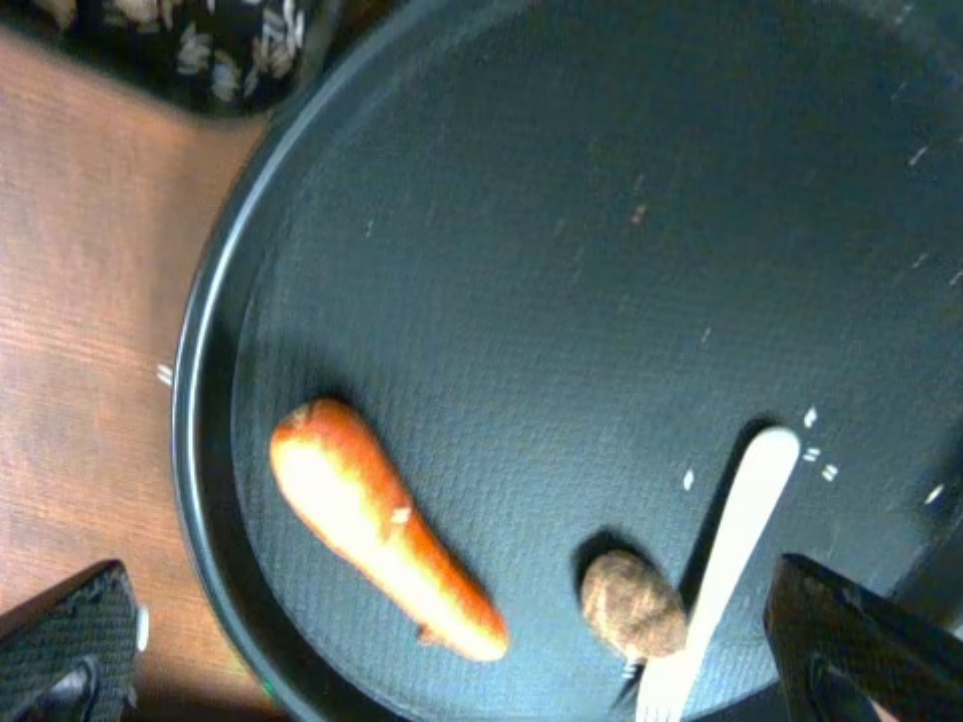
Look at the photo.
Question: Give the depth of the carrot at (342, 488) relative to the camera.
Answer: Somewhere near 21.2 cm.

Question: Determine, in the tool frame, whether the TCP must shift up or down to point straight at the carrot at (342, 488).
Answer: It's down in the gripper's frame.

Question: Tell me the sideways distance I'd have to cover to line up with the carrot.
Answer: 3.7 cm left.

